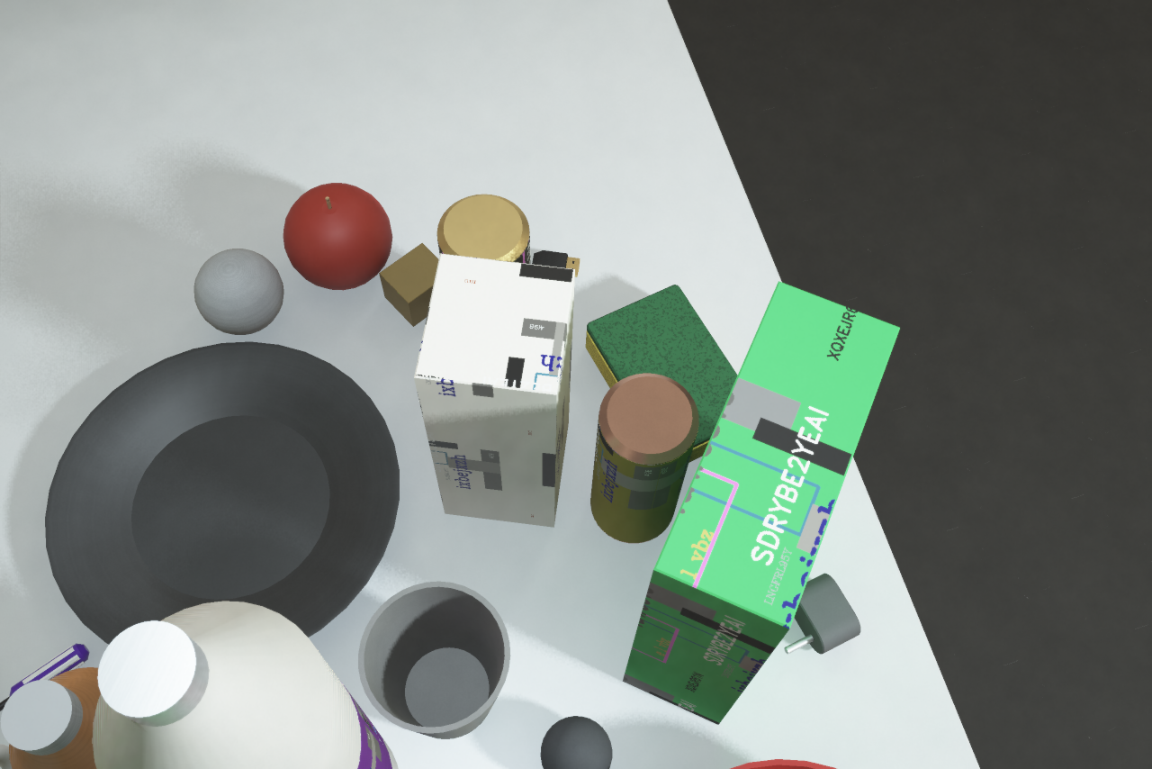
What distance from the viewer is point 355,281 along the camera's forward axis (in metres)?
0.749

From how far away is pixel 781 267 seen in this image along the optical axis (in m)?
1.603

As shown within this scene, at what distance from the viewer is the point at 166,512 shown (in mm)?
700

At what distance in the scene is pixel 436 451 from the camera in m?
0.619

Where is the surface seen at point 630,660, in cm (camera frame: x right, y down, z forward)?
(3.0, 15.0, 61.5)

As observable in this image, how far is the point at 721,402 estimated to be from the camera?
71.4cm

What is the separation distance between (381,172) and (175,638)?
0.523 m

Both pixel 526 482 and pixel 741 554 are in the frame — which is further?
pixel 526 482

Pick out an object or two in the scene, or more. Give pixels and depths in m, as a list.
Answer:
- screwdriver (54, 667): 0.648 m
- ball (576, 745): 0.608 m

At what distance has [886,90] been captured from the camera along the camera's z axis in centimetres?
175.6

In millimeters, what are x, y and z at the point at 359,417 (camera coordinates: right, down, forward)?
(-137, 21, 718)

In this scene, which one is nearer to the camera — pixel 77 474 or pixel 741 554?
pixel 741 554

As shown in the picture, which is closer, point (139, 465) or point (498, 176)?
point (139, 465)

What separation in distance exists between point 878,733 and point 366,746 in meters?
0.307

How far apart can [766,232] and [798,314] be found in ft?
3.705

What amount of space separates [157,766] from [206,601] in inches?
12.00

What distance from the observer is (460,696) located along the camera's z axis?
25.74 inches

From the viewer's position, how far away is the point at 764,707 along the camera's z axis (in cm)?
65.9
